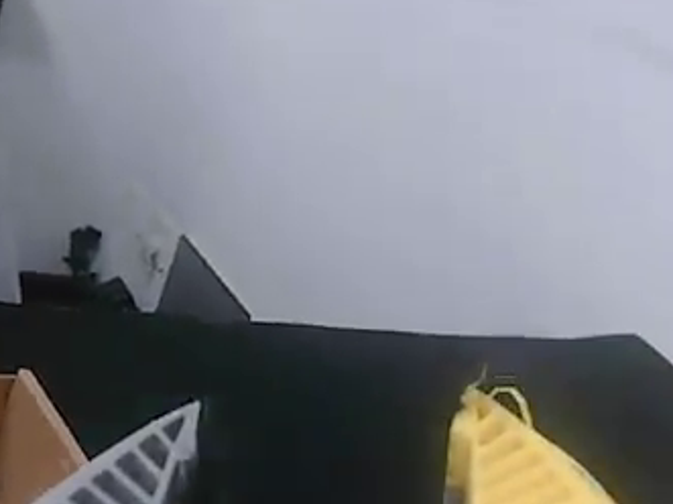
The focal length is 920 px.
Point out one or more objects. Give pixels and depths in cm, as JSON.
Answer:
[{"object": "plain white wall", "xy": [594, 39], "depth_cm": 87.8}]

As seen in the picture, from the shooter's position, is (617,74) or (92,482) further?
(617,74)

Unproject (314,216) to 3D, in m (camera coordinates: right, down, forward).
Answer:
(-0.029, -0.046, 1.190)

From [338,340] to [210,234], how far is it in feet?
2.472

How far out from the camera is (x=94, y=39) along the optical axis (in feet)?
5.100

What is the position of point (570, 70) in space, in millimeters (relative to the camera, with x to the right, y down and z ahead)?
(225, -175, 899)

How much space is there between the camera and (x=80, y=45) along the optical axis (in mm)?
1585

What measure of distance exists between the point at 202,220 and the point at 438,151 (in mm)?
478

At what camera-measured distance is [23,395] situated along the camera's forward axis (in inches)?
14.35

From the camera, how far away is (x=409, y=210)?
1.065 meters

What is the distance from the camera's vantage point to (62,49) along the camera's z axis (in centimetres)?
162.2

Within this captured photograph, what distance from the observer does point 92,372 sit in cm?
49.7

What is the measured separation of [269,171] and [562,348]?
0.576m

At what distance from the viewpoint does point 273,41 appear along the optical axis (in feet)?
4.057

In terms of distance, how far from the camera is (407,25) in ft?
3.472

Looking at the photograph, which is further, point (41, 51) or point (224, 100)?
point (41, 51)

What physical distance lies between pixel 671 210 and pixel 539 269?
152 mm

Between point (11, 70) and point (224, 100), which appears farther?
point (11, 70)
